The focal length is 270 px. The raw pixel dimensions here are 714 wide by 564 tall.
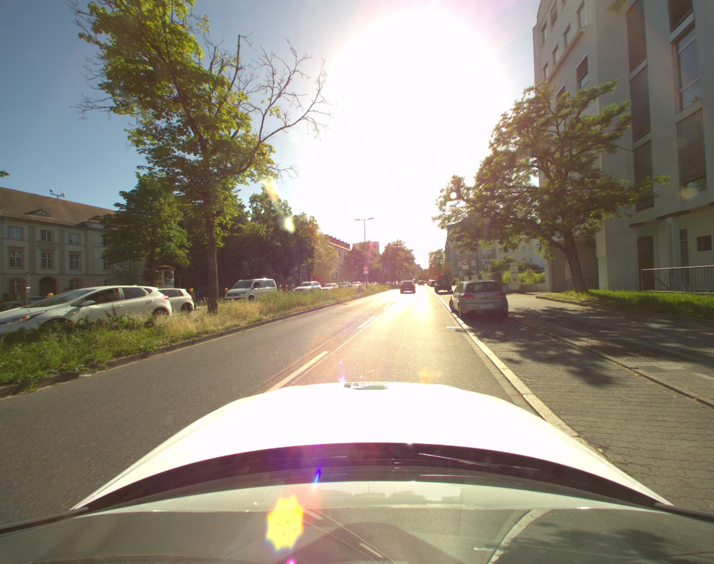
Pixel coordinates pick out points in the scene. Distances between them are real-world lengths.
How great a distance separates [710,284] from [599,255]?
13.9ft

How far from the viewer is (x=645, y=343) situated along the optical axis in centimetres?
527

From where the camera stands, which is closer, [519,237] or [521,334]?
[521,334]

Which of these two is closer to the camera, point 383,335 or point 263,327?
point 383,335

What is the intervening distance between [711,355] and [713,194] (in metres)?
10.7

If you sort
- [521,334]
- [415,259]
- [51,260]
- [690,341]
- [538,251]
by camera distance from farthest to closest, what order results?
[415,259] → [51,260] → [538,251] → [521,334] → [690,341]

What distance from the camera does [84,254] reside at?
45922 mm

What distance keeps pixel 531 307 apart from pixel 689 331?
6138 mm

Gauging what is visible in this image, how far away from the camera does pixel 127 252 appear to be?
74.1ft

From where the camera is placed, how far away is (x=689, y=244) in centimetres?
1256

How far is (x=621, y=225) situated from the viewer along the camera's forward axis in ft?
47.7

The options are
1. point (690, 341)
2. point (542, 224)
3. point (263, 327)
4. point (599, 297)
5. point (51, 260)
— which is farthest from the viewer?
point (51, 260)

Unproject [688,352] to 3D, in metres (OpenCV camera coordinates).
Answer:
(5.63, 1.24, 4.61)

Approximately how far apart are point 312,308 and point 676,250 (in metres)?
17.3

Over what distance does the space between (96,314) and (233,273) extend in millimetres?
35015

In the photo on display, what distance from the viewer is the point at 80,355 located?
190 inches

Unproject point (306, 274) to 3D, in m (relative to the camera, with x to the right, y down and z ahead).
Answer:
(-13.90, -1.32, 66.87)

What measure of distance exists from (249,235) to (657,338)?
124 ft

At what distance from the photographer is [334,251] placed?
251 ft

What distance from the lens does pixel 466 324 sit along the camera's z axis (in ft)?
30.5

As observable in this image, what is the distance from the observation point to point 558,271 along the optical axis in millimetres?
21594

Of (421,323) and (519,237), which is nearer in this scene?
(421,323)

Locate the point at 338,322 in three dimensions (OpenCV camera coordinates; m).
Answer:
(-0.87, 1.55, 10.05)
